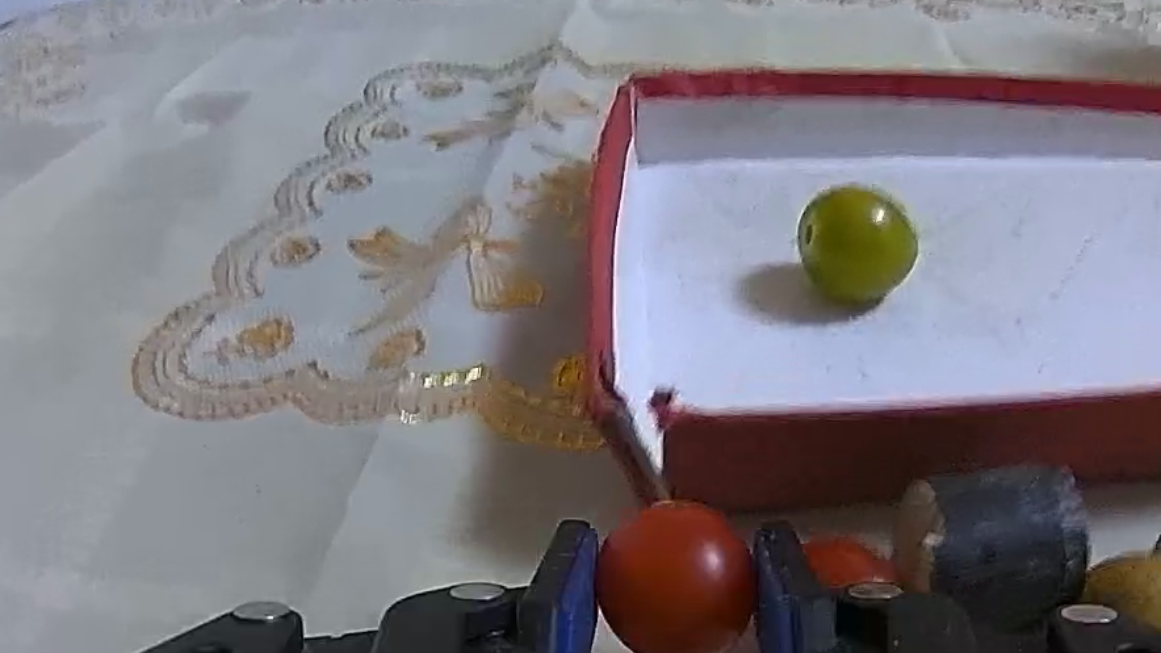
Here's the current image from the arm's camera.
<question>Which half of a mirrored copy of this photo contains the part of the tray near (1102,309), left or right?</question>
<answer>left</answer>
<question>Which half of the picture would contain the green fruit near (854,233), right or left, after a flip that keeps the top and bottom edges where they are?</question>
<answer>left</answer>
